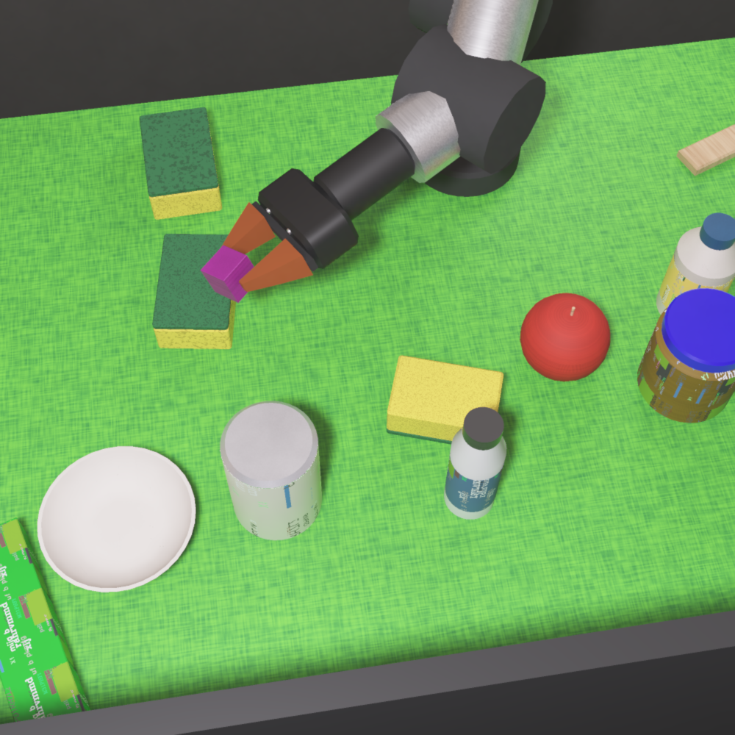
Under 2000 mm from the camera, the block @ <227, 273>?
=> yes
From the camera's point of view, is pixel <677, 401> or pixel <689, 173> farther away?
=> pixel <689, 173>
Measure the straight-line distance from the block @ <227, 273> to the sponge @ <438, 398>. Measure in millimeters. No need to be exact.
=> 214
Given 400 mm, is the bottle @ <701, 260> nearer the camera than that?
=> no
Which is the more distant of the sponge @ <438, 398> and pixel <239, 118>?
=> pixel <239, 118>
